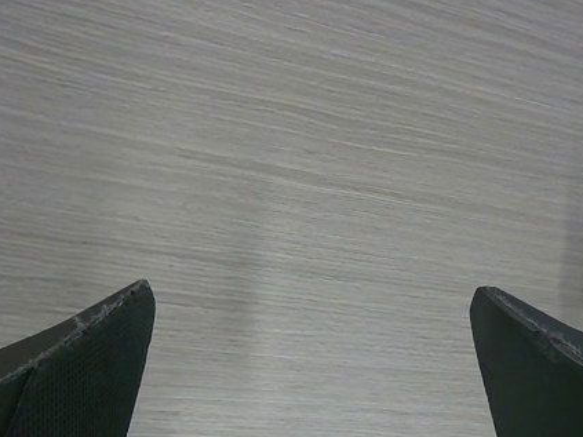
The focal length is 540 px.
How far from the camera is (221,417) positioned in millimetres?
342

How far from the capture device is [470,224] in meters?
0.41

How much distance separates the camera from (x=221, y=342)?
34.9 centimetres

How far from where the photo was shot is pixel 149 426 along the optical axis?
331 mm

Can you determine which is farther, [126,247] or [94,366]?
[126,247]

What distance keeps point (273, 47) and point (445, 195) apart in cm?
16.7

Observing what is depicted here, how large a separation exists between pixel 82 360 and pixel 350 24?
0.36m

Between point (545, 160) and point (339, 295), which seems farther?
point (545, 160)

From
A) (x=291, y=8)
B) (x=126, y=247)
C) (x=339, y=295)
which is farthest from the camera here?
(x=291, y=8)

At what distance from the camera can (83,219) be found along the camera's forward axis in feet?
1.12

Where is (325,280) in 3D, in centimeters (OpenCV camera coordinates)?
(2.4, 4.3, 37.2)

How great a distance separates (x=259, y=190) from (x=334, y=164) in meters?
0.06

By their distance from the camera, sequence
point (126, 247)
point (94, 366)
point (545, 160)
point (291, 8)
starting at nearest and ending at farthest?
1. point (94, 366)
2. point (126, 247)
3. point (291, 8)
4. point (545, 160)

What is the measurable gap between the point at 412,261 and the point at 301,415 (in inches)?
5.26

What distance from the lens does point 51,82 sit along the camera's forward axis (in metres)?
0.35

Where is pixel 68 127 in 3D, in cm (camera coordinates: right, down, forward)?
(-13.8, -5.6, 34.7)

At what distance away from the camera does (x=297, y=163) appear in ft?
1.25

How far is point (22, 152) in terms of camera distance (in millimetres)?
339

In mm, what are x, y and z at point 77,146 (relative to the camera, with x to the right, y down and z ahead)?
(-132, -44, 347)

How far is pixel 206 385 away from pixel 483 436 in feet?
0.67

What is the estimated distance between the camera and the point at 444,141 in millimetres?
412

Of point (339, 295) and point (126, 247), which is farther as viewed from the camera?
point (339, 295)

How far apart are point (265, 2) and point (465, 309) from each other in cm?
26.8
